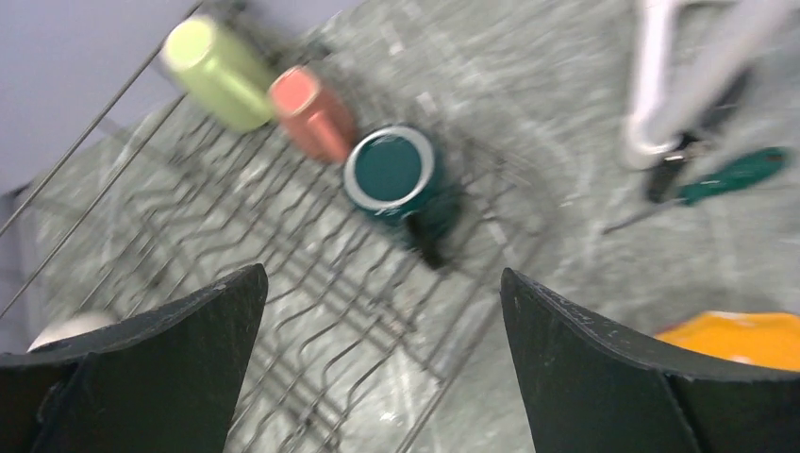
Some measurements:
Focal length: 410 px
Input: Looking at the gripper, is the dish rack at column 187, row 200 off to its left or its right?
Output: left
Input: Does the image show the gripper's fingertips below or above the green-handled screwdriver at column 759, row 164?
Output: below
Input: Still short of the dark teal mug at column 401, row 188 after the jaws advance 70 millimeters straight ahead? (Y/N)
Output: Y
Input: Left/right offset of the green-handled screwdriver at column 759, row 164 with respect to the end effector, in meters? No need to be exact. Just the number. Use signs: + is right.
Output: 0.31
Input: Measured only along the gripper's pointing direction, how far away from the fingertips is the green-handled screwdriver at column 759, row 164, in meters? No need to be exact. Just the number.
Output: 0.18
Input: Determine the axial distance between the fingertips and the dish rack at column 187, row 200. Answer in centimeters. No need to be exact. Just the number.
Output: 24
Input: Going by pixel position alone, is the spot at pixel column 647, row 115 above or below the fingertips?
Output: above
